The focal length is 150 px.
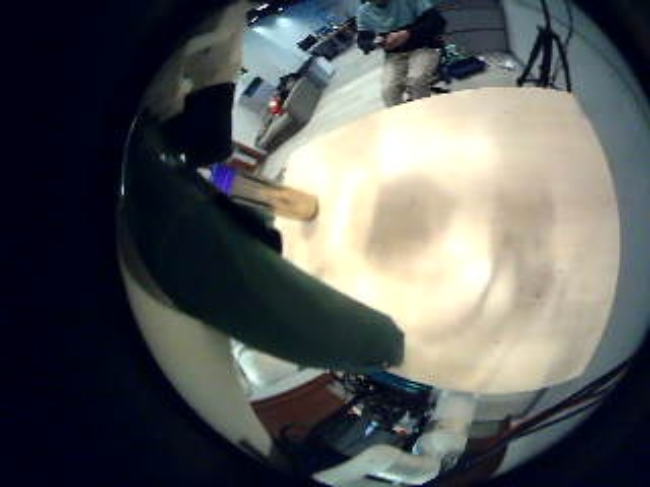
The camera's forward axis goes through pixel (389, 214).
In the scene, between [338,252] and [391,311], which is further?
[338,252]

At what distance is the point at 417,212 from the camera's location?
0.33 metres

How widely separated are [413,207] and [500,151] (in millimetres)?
234

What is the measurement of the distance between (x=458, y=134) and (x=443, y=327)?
1.400 ft

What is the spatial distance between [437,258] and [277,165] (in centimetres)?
331.2

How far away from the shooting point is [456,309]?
0.25 metres

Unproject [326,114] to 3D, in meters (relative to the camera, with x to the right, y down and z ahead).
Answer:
(-1.002, -1.560, 2.001)

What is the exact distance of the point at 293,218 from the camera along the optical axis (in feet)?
1.45

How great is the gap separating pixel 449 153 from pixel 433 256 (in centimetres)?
23.4

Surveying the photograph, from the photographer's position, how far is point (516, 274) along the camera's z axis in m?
0.21

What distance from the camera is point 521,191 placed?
23.7cm

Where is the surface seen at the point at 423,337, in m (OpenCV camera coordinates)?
(0.070, 0.260, 0.261)

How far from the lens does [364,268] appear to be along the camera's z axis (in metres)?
0.36

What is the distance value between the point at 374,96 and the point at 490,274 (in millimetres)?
2119

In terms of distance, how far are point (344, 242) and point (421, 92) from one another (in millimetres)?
1008

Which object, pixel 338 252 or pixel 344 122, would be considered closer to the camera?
pixel 338 252

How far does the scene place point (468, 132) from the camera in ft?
1.02

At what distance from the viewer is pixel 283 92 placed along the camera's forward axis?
1.93 m

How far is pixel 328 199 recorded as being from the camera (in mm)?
482

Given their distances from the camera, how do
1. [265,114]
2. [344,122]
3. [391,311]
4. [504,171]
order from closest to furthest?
[504,171] < [391,311] < [344,122] < [265,114]

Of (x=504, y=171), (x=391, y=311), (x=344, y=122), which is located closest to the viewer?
(x=504, y=171)

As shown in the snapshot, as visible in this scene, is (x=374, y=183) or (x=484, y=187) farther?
(x=374, y=183)

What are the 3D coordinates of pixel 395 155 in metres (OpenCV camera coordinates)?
(0.013, -0.159, 0.393)
